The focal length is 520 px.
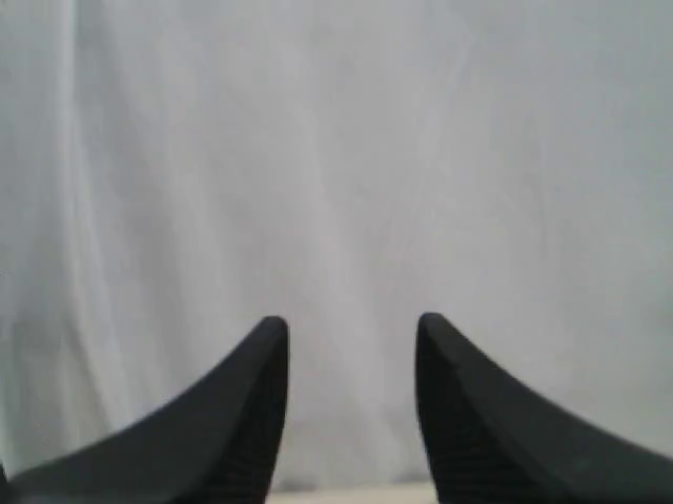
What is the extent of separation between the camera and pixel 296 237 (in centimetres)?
70.9

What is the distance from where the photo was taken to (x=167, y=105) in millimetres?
726

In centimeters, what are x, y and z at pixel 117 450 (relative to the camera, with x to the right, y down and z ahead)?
(-2.6, 2.7, 6.3)

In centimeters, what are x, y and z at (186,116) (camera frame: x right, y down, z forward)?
(-20.6, -16.0, 72.4)

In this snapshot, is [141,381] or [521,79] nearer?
[521,79]

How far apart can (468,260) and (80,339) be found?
0.553m

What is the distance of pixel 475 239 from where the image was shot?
2.195ft

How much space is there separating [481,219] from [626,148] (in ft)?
0.615

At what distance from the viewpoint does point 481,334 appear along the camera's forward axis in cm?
68.1

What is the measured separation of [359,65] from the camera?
683 millimetres

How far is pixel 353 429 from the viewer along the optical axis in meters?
0.740

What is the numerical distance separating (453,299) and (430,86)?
278 millimetres

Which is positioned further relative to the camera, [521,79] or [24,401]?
[24,401]

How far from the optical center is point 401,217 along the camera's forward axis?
2.239ft

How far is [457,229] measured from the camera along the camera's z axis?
0.672 metres

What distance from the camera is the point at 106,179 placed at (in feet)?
2.457

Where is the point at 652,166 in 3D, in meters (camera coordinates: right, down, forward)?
(0.379, -0.077, 0.626)

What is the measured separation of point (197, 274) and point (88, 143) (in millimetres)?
241

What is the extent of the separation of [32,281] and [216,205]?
293 mm

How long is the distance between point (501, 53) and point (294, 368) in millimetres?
500

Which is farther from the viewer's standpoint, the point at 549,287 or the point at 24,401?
the point at 24,401
